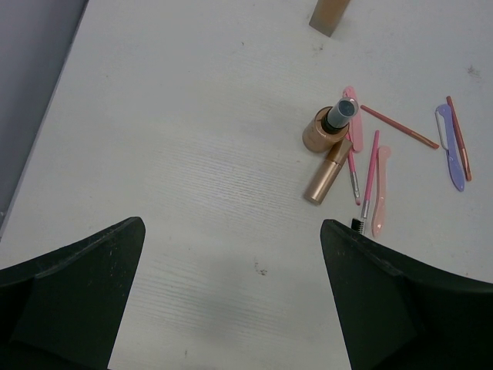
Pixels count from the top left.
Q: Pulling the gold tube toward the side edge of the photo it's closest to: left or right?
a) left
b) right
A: b)
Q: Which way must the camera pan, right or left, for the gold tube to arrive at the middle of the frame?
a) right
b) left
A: a)
